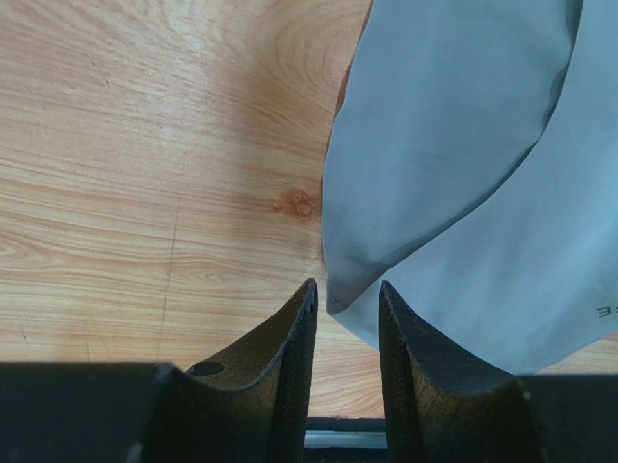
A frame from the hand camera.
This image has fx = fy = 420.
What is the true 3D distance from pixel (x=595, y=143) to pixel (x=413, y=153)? ~3 inches
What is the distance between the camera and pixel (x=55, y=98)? It's roughly 5 inches from the lens.
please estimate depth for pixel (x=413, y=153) Somewhere near 5 inches.
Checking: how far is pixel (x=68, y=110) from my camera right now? Roughly 5 inches from the viewpoint.
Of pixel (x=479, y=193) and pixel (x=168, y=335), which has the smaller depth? Pixel (x=479, y=193) is the nearer one.
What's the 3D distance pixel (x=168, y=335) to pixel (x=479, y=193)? 5 inches or so.
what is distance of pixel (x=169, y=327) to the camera Somewhere near 7 inches.
